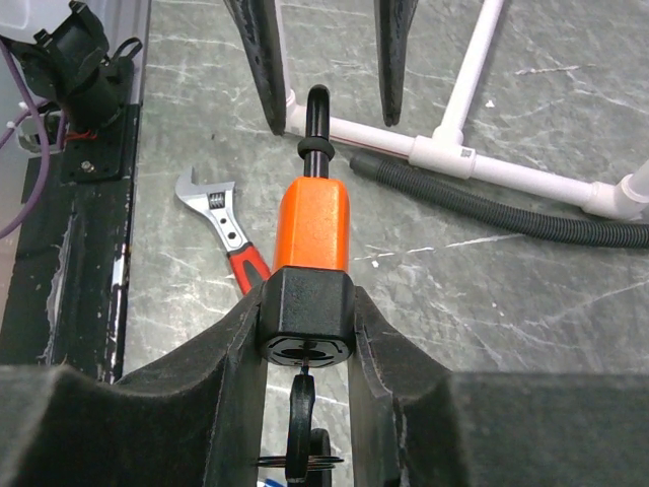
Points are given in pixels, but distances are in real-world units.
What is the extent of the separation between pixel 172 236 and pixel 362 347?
0.424m

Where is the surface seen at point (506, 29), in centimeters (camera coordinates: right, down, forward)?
(24.9, -29.2, 59.5)

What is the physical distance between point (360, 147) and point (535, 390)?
48.7 centimetres

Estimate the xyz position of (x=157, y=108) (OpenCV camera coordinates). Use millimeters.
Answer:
(-214, -174, 563)

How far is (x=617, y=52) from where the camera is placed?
56.8cm

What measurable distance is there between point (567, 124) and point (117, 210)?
0.534 m

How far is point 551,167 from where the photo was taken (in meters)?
0.493

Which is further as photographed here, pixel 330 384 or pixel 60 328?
pixel 60 328

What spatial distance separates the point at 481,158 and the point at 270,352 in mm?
419

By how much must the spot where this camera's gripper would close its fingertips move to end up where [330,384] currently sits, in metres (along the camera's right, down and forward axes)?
(0.010, 0.110, 0.252)

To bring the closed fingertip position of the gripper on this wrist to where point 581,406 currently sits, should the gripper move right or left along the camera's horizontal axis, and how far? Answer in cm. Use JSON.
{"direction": "right", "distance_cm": 2.4}

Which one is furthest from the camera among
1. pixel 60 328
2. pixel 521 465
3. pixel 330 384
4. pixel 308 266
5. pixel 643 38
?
pixel 643 38

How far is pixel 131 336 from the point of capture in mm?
431

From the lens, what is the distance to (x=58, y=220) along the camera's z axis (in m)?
0.488

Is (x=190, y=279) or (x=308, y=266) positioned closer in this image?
(x=308, y=266)

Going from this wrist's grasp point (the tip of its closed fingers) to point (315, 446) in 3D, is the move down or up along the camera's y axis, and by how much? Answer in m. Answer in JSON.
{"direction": "down", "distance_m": 0.034}

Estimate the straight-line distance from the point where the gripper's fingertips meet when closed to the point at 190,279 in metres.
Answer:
0.333

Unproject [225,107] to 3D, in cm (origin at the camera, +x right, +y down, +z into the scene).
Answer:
(-12.6, -17.3, 55.8)

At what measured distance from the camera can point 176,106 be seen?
1.849 feet

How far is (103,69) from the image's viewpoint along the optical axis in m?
0.568

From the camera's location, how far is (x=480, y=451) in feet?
0.100

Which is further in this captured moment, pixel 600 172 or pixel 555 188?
pixel 600 172

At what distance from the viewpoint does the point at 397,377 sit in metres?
0.074

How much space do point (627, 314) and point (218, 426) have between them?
0.463 meters

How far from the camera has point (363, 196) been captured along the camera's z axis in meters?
0.489

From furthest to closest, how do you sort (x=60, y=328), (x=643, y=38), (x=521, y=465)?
(x=643, y=38) → (x=60, y=328) → (x=521, y=465)

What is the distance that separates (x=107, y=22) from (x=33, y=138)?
0.220m
